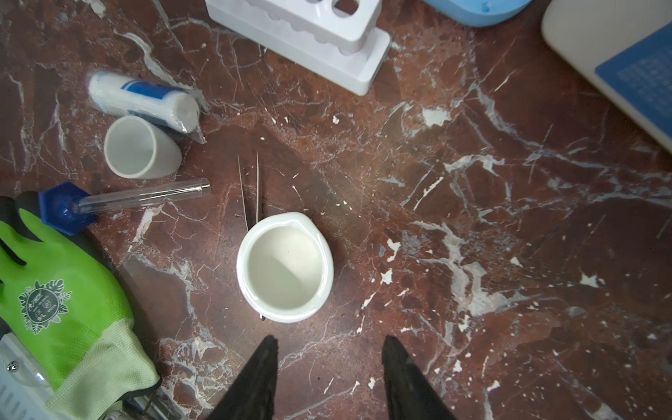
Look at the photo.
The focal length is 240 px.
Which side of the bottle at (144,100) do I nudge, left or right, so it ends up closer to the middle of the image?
left
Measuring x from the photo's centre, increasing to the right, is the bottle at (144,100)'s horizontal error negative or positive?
negative
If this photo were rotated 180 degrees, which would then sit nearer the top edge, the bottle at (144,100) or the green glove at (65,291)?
the green glove
